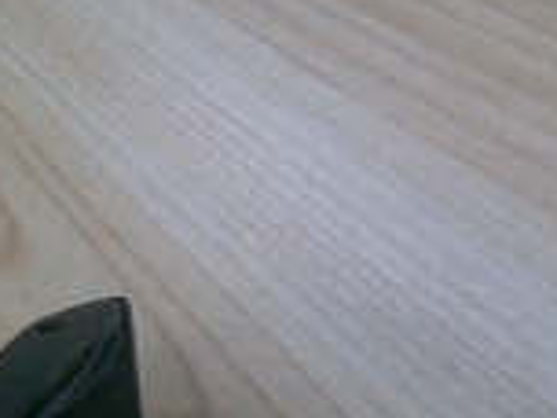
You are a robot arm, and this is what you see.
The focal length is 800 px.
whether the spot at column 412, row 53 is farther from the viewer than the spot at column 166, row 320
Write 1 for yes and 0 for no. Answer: 1
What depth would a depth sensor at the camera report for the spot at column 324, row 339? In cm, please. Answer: 11.0 cm or so.
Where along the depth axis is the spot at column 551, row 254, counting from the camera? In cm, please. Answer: 11.3 cm, roughly.
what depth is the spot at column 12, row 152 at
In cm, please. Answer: It's 13.5 cm away.
